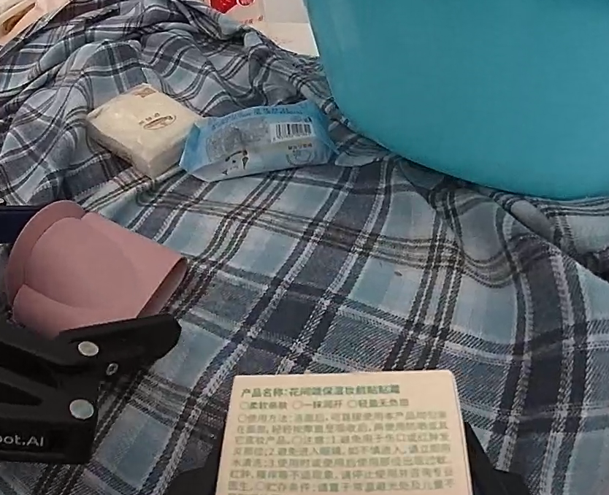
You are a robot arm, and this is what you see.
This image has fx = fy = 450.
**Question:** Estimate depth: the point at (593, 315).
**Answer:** 11.6 centimeters

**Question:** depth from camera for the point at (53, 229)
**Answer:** 16.9 centimeters

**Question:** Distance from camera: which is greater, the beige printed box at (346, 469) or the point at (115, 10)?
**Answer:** the point at (115, 10)

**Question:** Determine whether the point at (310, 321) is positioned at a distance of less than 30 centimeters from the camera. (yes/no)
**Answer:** yes

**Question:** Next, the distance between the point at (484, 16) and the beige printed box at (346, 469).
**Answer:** 13.7 centimeters

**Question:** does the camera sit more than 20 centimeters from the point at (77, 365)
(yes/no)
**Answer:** no

